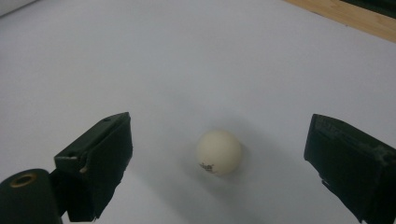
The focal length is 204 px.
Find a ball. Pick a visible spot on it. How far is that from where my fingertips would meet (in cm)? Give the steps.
Where the fingertips would meet: at (213, 123), depth ≈ 11.2 cm
Ball: at (218, 152), depth ≈ 16.4 cm
Forward = object depth - fingertip depth = 16.4 - 11.2 = 5.2 cm
Right of the fingertips ≈ 0.8 cm
Down from the fingertips ≈ 2.6 cm
Distance = sqrt(forward^2 + right^2 + down^2) = sqrt(5.2^2 + 0.8^2 + 2.6^2) = 5.9 cm
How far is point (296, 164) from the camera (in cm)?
19.6
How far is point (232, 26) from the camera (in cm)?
30.1
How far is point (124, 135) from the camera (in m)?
0.084
